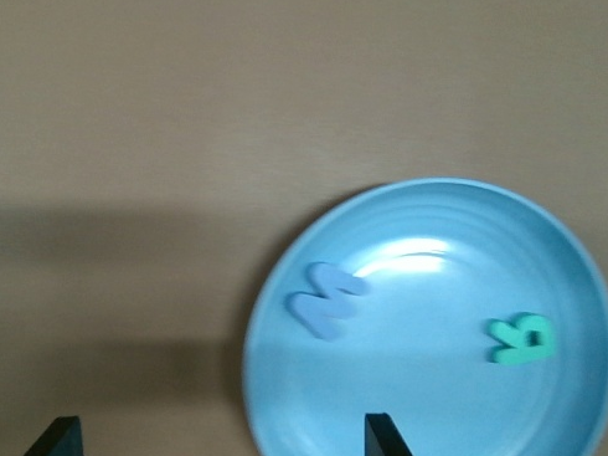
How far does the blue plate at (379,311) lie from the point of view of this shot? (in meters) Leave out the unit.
0.264
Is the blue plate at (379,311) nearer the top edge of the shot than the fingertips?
yes
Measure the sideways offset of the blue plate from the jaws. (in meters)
right by 0.080
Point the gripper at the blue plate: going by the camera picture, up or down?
up
